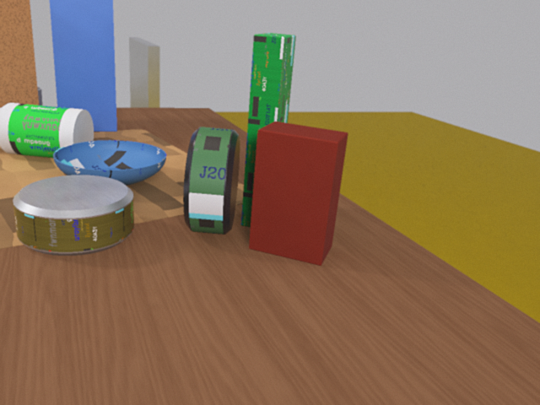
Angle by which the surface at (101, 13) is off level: 90°
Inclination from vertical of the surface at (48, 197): 90°
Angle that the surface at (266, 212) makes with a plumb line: 0°
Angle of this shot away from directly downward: 69°
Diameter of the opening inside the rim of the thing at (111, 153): 10.5 centimetres
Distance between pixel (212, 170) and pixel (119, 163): 21.6 centimetres
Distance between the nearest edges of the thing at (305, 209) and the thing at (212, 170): 1.6 centimetres
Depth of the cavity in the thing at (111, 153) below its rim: 2.4 centimetres
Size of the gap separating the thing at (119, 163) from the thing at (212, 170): 6.0 centimetres
